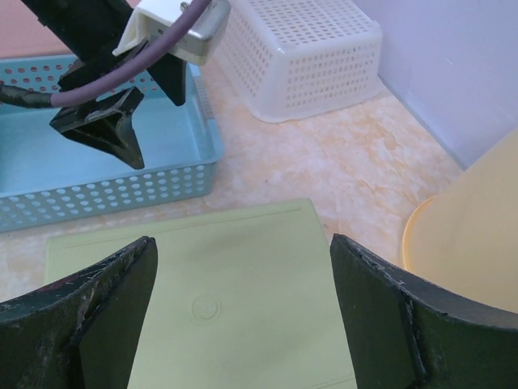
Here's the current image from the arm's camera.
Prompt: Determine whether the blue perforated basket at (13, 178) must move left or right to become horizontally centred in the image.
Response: right

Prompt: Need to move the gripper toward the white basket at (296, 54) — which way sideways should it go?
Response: right

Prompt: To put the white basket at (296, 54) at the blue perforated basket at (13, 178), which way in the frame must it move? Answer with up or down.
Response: down

